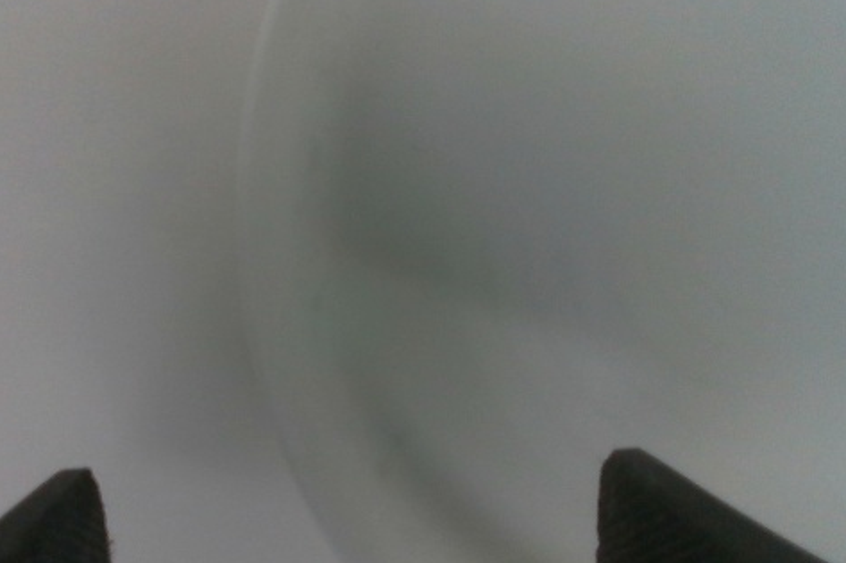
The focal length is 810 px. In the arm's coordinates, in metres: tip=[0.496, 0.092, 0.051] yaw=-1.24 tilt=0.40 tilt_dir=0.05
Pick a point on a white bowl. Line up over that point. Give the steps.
White bowl: at (573, 184)
Where the gripper would land: (345, 480)
Error right in the picture: about 0.044 m
Error up in the picture: about 0.052 m
Picture right, in the arm's axes = (cos(yaw), sin(yaw)) = (cos(-1.24), sin(-1.24)) = (0.325, -0.946)
Picture up, in the arm's axes = (-sin(yaw), cos(yaw)) = (0.946, 0.325)
Move = error right * picture right + error up * picture up = 0.044 * (0.325, -0.946) + 0.052 * (0.946, 0.325) = (0.063, -0.025) m
Target = tip + move = (0.496, 0.092) + (0.063, -0.025) = (0.559, 0.067) m
Distance to move = sqrt(0.063^2 + (-0.025)^2) = 0.068 m
Lined up to begin with (within 0.02 m)? 0.068 >= 0.02, so no
